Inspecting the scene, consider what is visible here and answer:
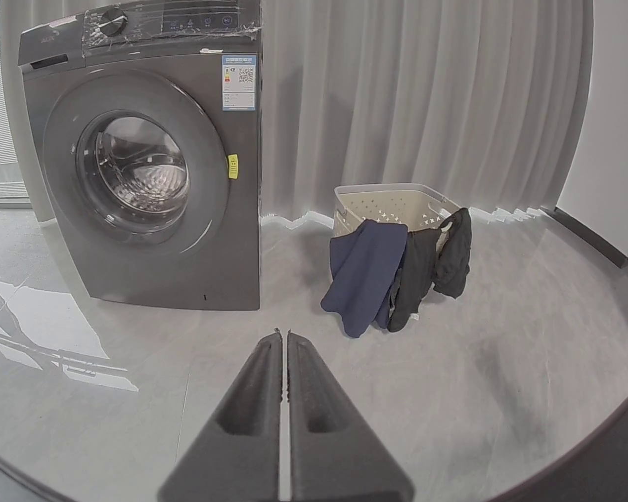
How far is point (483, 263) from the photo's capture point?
1.14 m

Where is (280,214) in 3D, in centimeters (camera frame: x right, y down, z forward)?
(-16.7, -18.1, 126.7)

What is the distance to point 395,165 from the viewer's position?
1184 mm

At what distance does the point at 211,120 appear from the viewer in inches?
17.58

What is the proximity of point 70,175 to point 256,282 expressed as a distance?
0.57 metres

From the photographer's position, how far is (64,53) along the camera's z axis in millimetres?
271

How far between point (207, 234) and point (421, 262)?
0.56 metres

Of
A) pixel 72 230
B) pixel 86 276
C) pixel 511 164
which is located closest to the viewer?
pixel 72 230

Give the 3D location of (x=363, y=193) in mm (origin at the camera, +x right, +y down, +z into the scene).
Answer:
(166, -185, 841)

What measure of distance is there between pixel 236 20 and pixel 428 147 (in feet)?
3.58

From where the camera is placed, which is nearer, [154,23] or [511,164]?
[154,23]

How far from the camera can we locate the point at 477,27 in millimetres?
799

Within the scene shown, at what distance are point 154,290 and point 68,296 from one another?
39.5cm

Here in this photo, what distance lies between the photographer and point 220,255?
2.125 feet

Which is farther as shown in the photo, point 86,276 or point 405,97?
point 405,97

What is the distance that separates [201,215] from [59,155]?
0.38m

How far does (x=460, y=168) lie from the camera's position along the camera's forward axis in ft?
4.25

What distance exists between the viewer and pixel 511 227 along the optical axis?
1.46m

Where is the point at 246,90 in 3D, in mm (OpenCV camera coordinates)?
(-125, -309, 422)

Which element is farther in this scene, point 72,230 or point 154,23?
point 72,230

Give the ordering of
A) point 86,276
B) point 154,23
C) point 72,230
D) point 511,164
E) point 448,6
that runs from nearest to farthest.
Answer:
point 154,23 < point 72,230 < point 86,276 < point 448,6 < point 511,164

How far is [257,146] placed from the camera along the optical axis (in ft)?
1.63

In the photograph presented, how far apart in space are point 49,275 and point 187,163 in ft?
2.92
